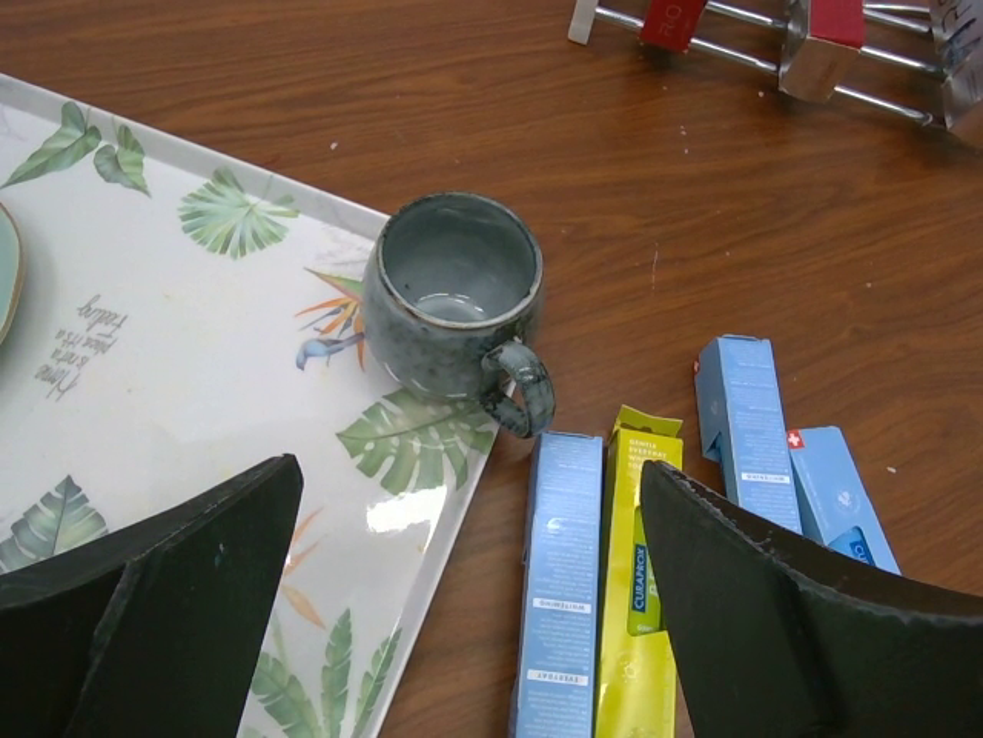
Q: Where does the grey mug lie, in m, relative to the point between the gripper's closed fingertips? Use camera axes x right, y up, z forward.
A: -0.021, 0.077, 0.207
